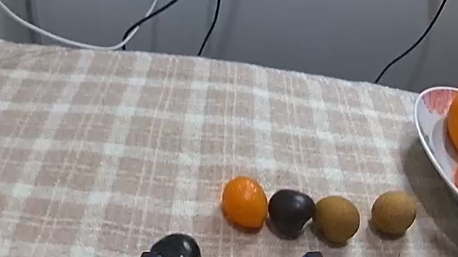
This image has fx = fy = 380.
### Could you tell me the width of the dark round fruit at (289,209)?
2.3 centimetres

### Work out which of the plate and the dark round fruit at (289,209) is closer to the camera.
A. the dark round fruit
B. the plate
A

